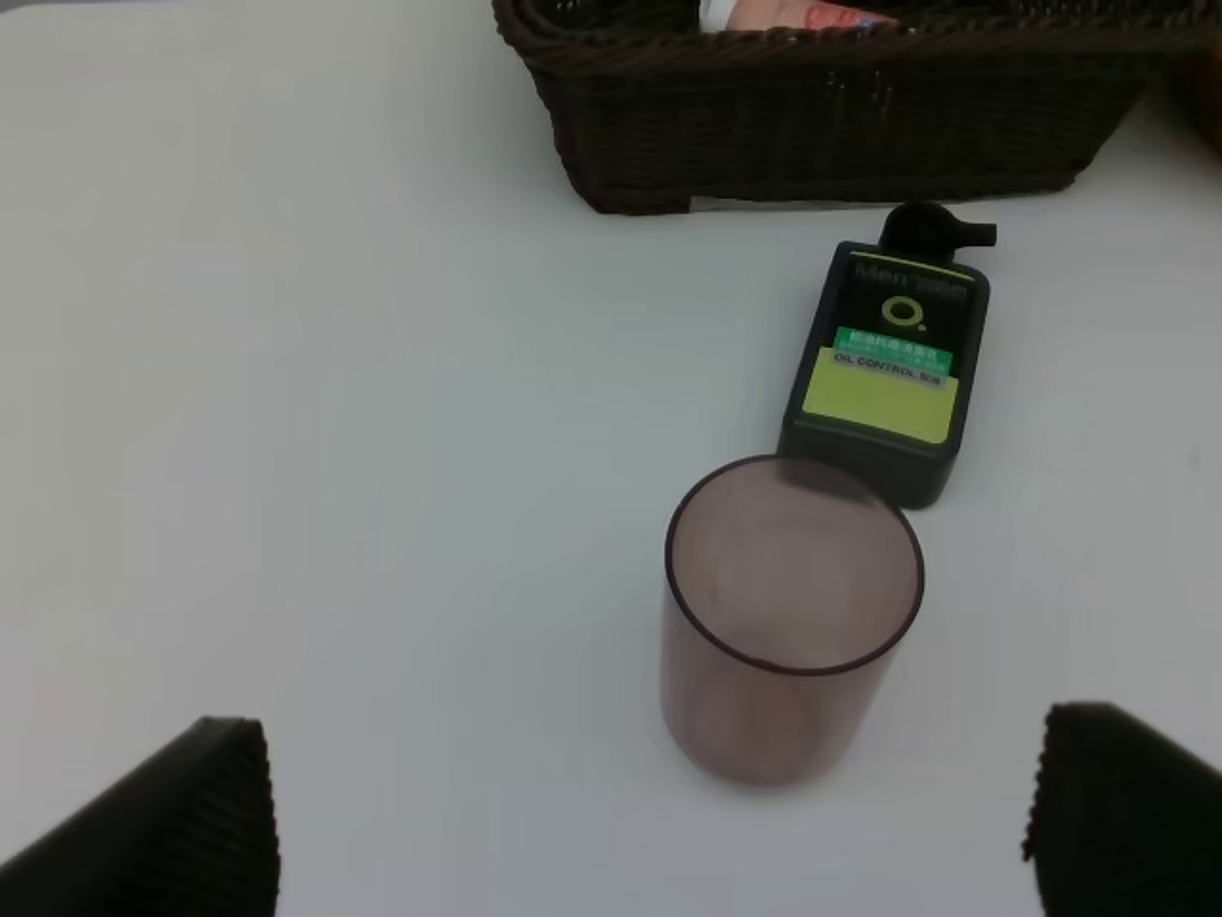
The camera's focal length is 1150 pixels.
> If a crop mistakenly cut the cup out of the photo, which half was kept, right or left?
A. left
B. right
A. left
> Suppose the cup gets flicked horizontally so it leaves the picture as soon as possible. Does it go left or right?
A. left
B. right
B. right
